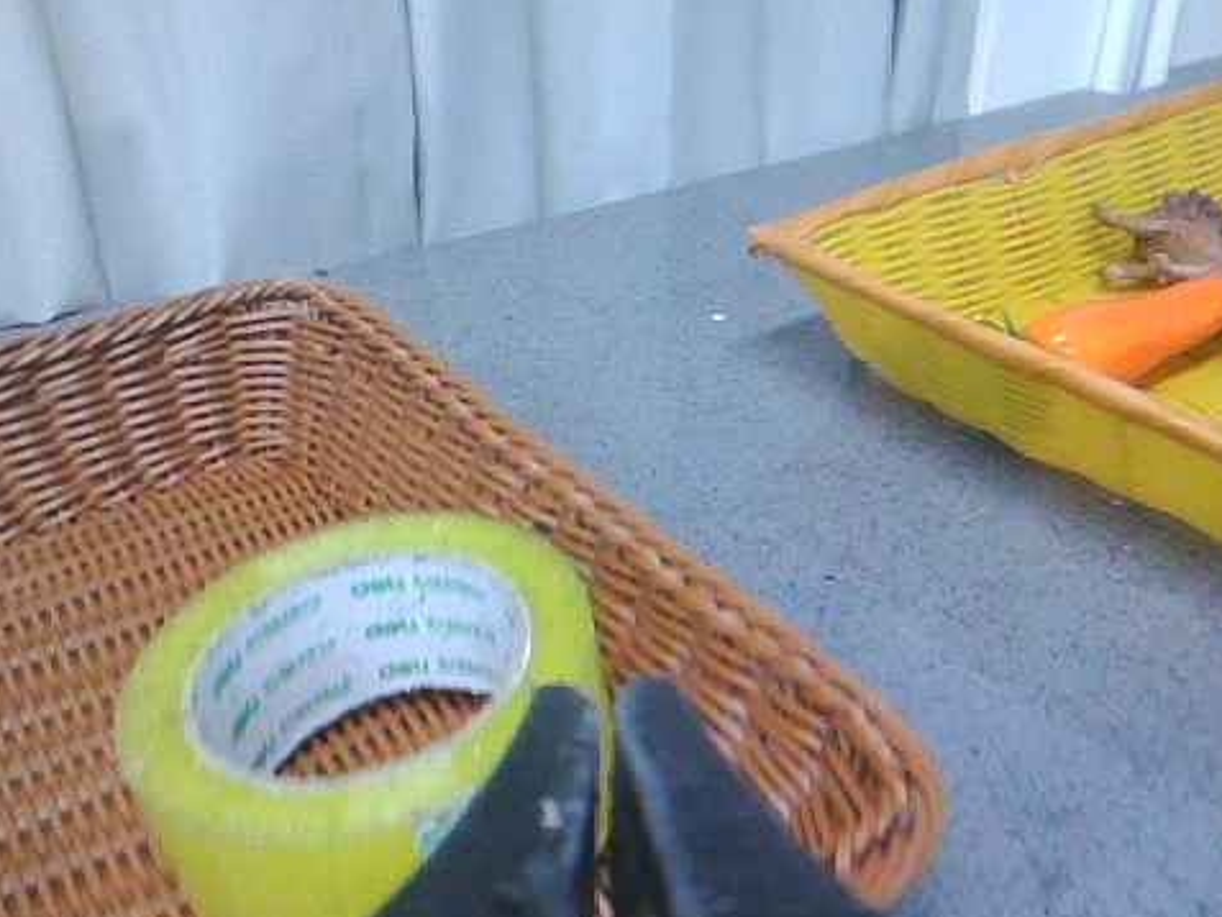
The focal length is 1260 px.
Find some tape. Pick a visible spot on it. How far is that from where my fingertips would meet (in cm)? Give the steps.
Where the fingertips would meet: at (592, 833), depth ≈ 11.6 cm
Tape: at (375, 608), depth ≈ 32.9 cm
Forward = object depth - fingertip depth = 32.9 - 11.6 = 21.3 cm
Right of the fingertips ≈ -5.7 cm
Down from the fingertips ≈ 0.2 cm
Straight-line distance = sqrt(forward^2 + right^2 + down^2) = sqrt(21.3^2 + (-5.7)^2 + 0.2^2) = 22.1 cm
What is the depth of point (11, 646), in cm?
38.5
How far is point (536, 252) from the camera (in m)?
0.667
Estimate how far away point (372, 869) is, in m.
0.251
